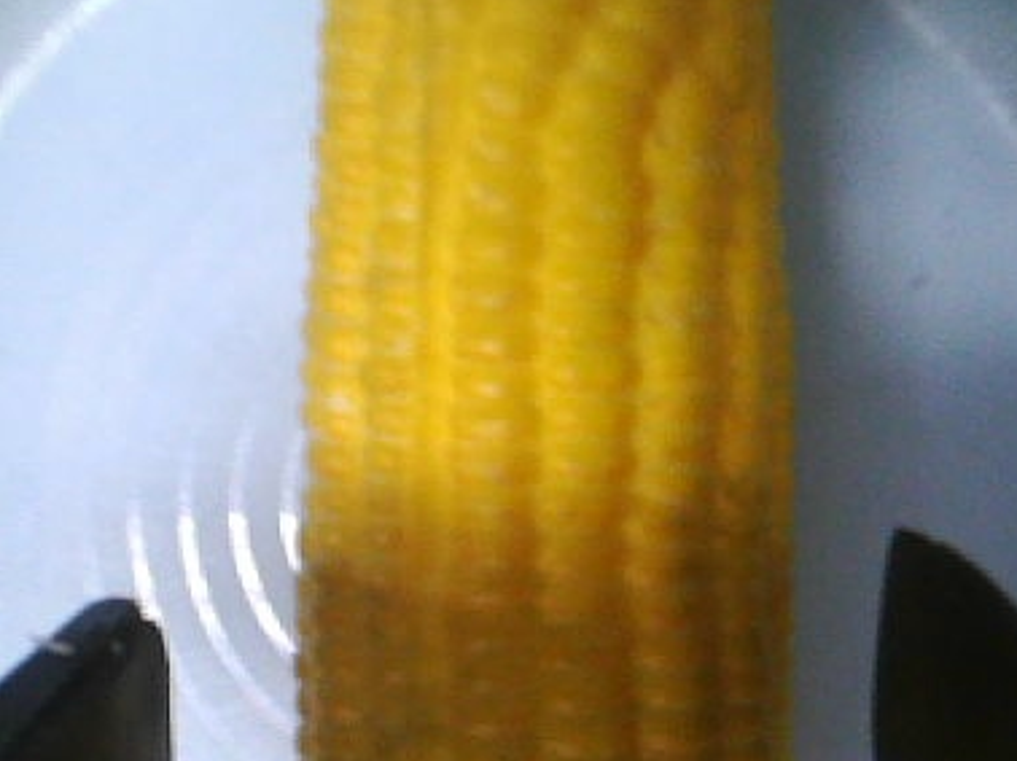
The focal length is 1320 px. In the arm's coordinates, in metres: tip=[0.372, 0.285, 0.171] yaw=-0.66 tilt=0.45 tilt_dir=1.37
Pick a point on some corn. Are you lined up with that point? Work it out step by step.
Corn: pixel (547, 582)
Going straight down, the gripper lands at: (539, 687)
Error right in the image ≈ 0.003 m
Error up in the image ≈ 0.011 m
Image right, in the arm's axes = (cos(yaw), sin(yaw)) = (cos(-0.66), sin(-0.66)) = (0.790, -0.613)
Image up, in the arm's axes = (-sin(yaw), cos(yaw)) = (0.613, 0.790)
Move = error right × image right + error up × image up = 0.003 × (0.790, -0.613) + 0.011 × (0.613, 0.790) = (0.009, 0.007) m
New position = tip + move = (0.372, 0.285) + (0.009, 0.007) = (0.381, 0.292) m
Distance to move = √(0.009² + 0.007²) = 0.011 m
Lined up (within 0.02 m)? 0.011 < 0.02, so yes
